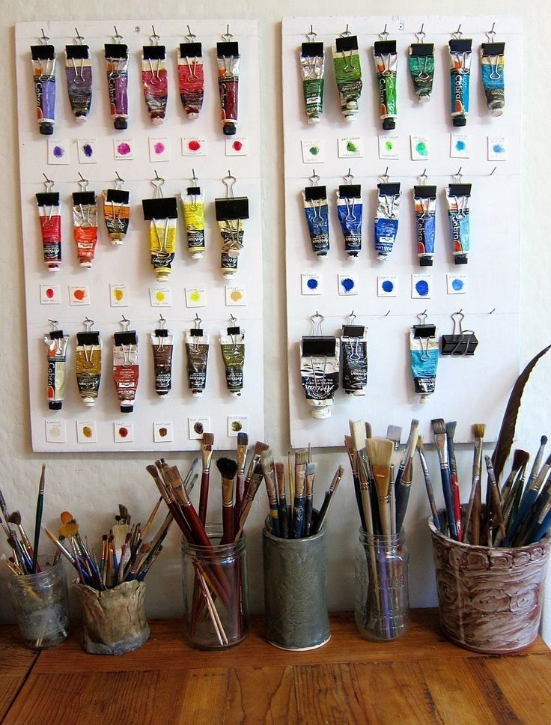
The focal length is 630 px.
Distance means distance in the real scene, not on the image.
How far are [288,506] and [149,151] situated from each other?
0.68 m

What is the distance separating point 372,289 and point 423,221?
15 centimetres

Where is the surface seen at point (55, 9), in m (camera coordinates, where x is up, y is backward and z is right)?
(0.64, -1.13, -0.40)

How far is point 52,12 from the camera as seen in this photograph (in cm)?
113

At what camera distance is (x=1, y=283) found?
1172 mm

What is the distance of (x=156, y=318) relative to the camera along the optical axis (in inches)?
45.8

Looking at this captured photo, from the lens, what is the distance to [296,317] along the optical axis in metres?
1.16

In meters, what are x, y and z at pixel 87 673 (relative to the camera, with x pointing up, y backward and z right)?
(-0.51, -1.03, -0.31)

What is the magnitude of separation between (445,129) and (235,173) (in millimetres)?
392

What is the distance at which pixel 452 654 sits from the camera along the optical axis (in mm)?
1052

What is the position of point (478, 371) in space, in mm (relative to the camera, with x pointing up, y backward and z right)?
(-18, -1184, 383)

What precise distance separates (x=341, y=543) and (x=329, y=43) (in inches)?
36.7

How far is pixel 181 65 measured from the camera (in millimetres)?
1117

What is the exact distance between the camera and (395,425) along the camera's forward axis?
1.18m

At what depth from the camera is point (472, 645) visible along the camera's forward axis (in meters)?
1.05

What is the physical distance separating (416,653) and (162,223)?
867mm

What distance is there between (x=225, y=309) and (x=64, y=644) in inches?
26.3

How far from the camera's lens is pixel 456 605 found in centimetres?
106
